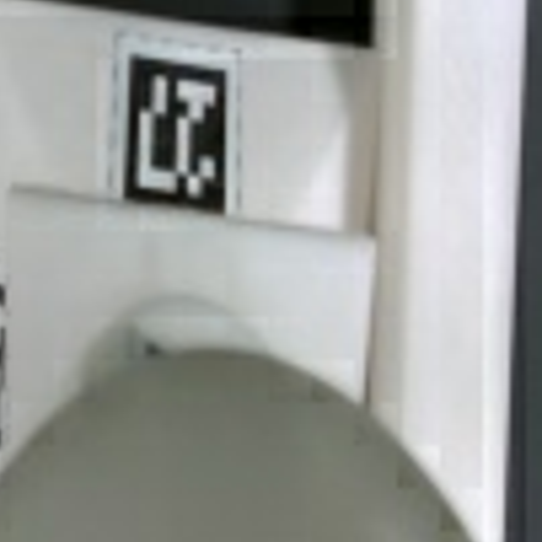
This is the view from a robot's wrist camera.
What is the true 3D distance from the spot at [415, 8] to the spot at [453, 442]?
A) 2 inches B) 3 inches
A) 2 inches
What's the range from the camera to the spot at [453, 442]?
A) 4 inches B) 2 inches C) 7 inches
C) 7 inches
Which has the larger distance to the camera, the spot at [287, 147] or the spot at [528, 431]?
A) the spot at [528, 431] B) the spot at [287, 147]
A) the spot at [528, 431]
Quick one: depth of the spot at [415, 8]?
A) 4 inches B) 6 inches
B) 6 inches
Quick sanity check: the spot at [426, 356] more than 3 inches out from the camera?
A) No B) Yes
B) Yes
Quick one: depth of the spot at [437, 56]?
A) 3 inches B) 6 inches C) 4 inches D) 2 inches
B) 6 inches
